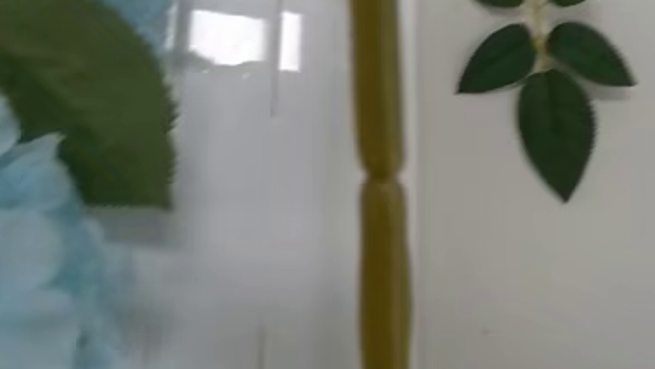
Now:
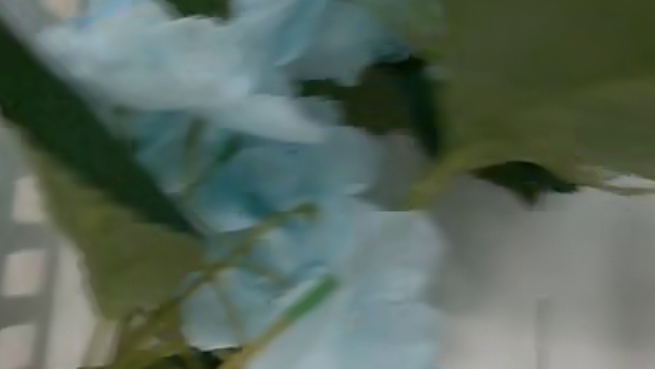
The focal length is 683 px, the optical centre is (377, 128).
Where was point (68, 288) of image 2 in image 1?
out of view
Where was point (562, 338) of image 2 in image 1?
[276, 356]
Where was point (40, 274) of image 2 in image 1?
out of view
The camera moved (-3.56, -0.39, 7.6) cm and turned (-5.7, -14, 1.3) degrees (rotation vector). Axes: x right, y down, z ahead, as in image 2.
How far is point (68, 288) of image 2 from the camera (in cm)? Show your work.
Same point in image 1: out of view, so can't triangulate
Estimated depth ≈ 25.7 cm
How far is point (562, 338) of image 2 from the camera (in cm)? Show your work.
Same point in image 1: (276, 356)
Lens distortion: small
With the camera's turn undone = (276, 356) rotated by (5.7, 14, -1.3) degrees = (449, 282)
Parallax in x = 449 − 562 = -113 px
Pixels from centre = 449 − 377 = 72 px
Depth = (focal length × move right − pixels from centre × move ahead) / parallax = (683 × (-3.56) − 72 × 7.6) / (-113) = (-2431.48 − 547.2) / (-113) = -2978.68 / (-113) = 26.4 cm
